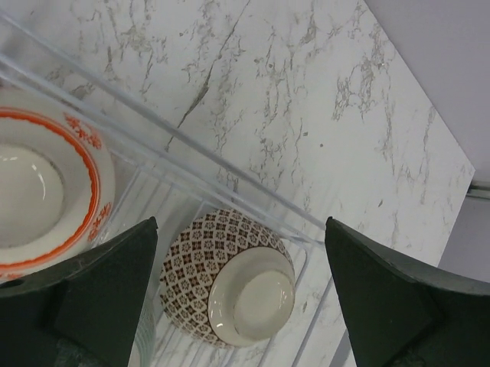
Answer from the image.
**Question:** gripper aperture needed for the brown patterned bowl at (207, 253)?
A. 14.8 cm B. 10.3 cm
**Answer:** B

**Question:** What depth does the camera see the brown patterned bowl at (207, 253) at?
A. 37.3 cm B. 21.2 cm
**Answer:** B

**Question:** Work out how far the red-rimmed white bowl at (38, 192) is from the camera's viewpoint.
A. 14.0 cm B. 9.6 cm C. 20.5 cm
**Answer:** A

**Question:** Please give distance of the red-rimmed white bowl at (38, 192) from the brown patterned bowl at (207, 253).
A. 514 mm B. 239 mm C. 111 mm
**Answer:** C

